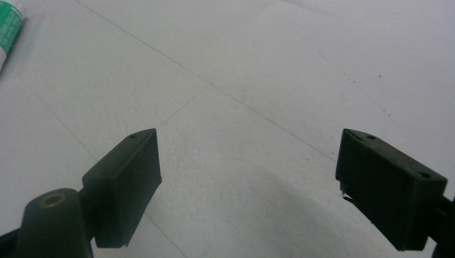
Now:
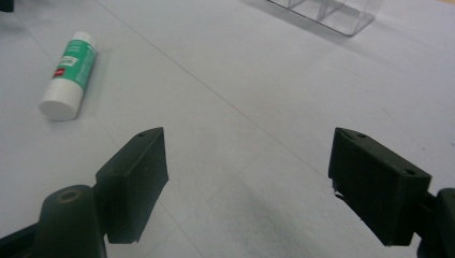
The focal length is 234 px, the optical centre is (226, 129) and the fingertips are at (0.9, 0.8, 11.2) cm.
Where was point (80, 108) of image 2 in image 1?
[3, 70]
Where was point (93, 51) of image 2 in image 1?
[20, 14]
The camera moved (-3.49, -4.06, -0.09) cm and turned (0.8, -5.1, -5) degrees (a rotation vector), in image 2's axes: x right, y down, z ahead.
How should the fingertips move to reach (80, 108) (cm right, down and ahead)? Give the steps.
Match in image 1: (3, 70)
Lens distortion: small
Without the rotation = (3, 70) rotated by (-0.8, 5.1, 5) degrees = (46, 61)
Disparity in y = 61 - 108 = -47 px
Pixels from centre = 61 - 129 = -68 px
Depth = (focal length × move down - pixels from centre × move ahead) / disparity = (234 × (-4.06) - (-68) × (-0.09)) / (-47) = (-950.04 - 6.12) / (-47) = -956.16 / (-47) = 20.3 cm
Right of the camera ≈ -12.8 cm
Down from the camera ≈ -1.9 cm
From the fingertips = (right, down, depth) - fingertips = (-12.8, -1.9, 20.3) - (0.9, 0.8, 11.2) = (-13.7, -2.7, 9.1) cm
Between the fingers? no
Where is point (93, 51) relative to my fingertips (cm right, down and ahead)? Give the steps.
Match in image 1: (20, 14)
Lens distortion: small
Without the rotation = (20, 14) rotated by (-0.8, 5.1, 5) degrees = (65, 10)
Disparity in y = 10 - 51 = -41 px
Pixels from centre = 10 - 129 = -119 px
Depth = (focal length × move down - pixels from centre × move ahead) / disparity = (234 × (-4.06) - (-119) × (-0.09)) / (-41) = (-950.04 - 10.71) / (-41) = -960.75 / (-41) = 23.4 cm
Right of the camera = (x - centre x) × depth / focal length = (93 - 226) × 23.4 / 234 = -13.3 cm
Down from the camera = (y - centre y) × depth / focal length = (51 - 129) × 23.4 / 234 = -7.8 cm
From the fingertips = (right, down, depth) - fingertips = (-13.3, -7.8, 23.4) - (0.9, 0.8, 11.2) = (-14.2, -8.6, 12.2) cm
Between the fingers? no
